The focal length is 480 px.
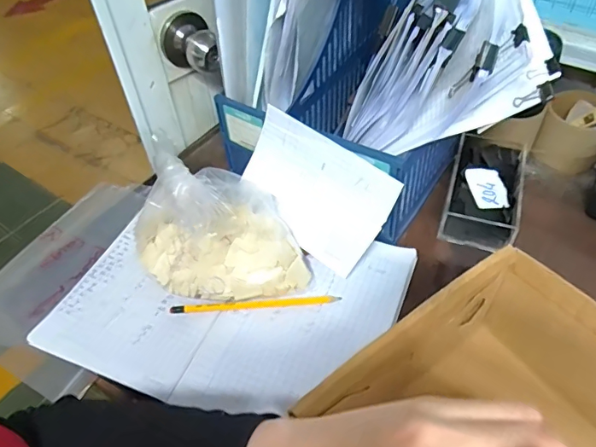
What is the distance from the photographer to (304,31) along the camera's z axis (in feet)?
1.696

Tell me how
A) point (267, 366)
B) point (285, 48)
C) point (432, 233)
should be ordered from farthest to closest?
point (432, 233) > point (285, 48) > point (267, 366)

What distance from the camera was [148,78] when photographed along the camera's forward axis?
0.653 meters

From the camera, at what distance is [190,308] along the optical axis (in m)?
0.504

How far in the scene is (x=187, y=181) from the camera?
1.465ft

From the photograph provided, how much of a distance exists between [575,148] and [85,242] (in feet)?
2.021

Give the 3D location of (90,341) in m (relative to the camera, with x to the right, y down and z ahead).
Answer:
(-0.214, 0.122, 0.494)

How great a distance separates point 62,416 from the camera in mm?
334

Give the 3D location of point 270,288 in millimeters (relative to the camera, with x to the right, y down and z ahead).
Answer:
(-29, 68, 502)

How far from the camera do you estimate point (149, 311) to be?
0.511 meters

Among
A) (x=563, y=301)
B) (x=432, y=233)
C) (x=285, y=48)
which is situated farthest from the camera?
(x=432, y=233)

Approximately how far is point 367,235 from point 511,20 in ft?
0.785

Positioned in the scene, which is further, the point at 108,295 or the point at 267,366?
the point at 108,295

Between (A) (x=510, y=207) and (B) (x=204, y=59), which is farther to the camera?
(B) (x=204, y=59)

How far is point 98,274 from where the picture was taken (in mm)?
553

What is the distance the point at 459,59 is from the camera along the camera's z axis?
435mm

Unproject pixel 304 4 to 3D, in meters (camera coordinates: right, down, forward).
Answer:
(0.006, -0.221, 0.485)

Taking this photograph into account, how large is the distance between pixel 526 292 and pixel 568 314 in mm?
38

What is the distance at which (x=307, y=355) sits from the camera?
467 millimetres

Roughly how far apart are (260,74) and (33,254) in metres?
0.347

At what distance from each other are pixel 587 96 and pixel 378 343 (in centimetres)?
47.2

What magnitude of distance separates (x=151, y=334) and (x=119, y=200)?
0.719 feet
